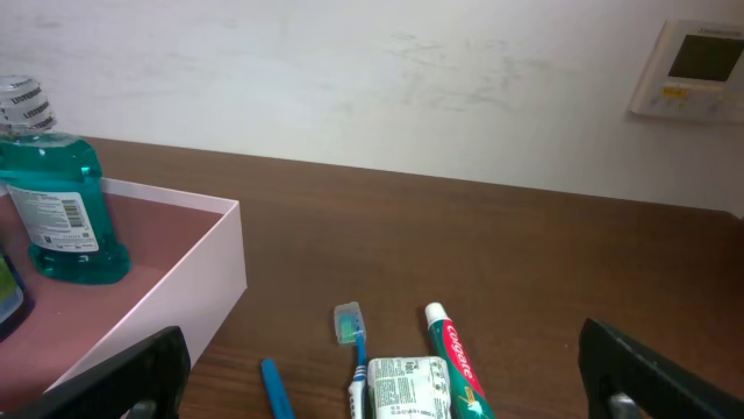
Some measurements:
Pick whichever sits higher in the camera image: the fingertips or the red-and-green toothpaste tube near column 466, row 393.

The fingertips.

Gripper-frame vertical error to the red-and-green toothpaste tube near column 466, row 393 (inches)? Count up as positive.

-5.9

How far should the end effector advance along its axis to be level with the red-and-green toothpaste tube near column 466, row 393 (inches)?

4.3

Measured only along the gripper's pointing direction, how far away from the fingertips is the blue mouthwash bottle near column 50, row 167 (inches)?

7.5

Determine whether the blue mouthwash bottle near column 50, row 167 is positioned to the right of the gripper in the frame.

No.

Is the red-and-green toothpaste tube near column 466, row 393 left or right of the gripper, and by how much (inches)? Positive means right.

2.6

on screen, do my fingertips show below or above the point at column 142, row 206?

Below.

